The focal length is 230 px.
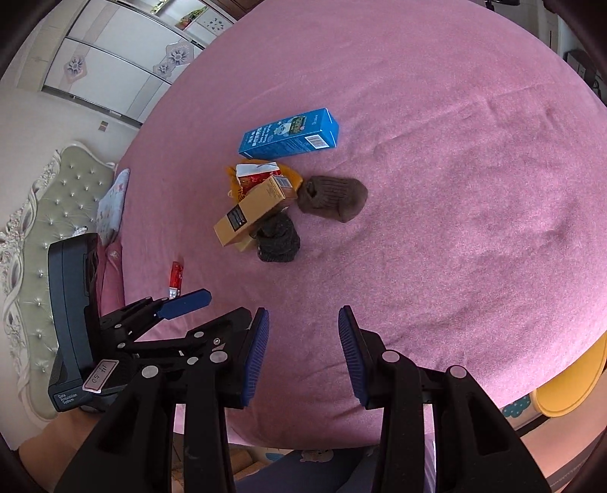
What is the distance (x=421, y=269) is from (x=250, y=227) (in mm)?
212

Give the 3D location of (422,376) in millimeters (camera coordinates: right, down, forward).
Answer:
(44, 45, 69)

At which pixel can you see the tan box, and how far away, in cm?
(250, 212), 28.0 cm

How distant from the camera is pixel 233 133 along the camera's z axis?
0.464 meters

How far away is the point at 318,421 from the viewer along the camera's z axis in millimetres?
250

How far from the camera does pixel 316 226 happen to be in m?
0.307

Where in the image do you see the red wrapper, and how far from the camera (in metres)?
(176,276), 0.479 metres

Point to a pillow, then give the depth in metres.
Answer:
(113, 200), 1.007 metres

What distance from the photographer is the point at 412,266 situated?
0.754 ft

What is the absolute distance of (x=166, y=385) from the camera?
6.6cm

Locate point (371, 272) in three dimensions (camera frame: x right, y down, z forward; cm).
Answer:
(7.8, 2.0, 25.5)

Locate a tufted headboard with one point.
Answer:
[38,227]

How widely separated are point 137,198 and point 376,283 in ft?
3.460

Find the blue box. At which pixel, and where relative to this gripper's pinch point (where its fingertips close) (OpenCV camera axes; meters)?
[290,135], offset (-0.020, -0.209, 0.171)

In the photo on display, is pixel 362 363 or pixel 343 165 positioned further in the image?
pixel 343 165

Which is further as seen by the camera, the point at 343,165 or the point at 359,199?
the point at 343,165

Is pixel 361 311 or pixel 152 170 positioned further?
pixel 152 170

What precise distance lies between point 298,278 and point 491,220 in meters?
0.250

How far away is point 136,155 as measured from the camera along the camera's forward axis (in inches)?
42.69

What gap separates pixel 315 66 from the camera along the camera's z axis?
36.1 centimetres

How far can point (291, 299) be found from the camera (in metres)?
0.310

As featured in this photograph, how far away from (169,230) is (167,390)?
60.2 cm
